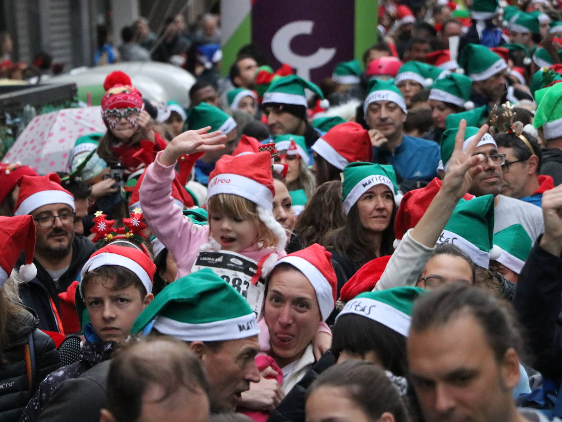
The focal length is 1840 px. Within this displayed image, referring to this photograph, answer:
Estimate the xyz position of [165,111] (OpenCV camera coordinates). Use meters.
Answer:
(-1.21, -1.04, 19.21)

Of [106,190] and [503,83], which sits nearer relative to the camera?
[106,190]

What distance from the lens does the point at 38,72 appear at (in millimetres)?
31633

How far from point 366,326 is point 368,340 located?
2.5 inches

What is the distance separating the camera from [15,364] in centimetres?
842

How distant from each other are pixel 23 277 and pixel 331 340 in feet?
7.06

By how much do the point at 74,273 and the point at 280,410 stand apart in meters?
5.32

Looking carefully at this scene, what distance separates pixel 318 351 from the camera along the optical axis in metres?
7.95

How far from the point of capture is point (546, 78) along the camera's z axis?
53.7 ft

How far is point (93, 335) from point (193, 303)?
1506mm

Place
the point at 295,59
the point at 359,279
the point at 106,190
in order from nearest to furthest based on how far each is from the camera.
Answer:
the point at 359,279 < the point at 106,190 < the point at 295,59

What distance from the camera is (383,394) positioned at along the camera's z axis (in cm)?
585

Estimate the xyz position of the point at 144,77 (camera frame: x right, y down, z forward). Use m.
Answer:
(-2.29, -2.25, 31.00)

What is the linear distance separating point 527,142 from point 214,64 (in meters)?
25.3

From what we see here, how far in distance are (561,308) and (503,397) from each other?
1.88 metres

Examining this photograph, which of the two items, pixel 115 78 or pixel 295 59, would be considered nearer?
pixel 115 78

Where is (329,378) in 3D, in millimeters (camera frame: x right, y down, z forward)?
(156, 539, 5942)

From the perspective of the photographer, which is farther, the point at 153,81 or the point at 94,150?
the point at 153,81

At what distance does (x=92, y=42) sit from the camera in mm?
56469

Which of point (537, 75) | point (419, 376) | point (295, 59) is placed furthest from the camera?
point (295, 59)

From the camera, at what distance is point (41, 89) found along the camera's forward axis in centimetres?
2097

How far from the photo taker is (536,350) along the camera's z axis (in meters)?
6.66

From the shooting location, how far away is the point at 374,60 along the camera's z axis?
73.6 feet
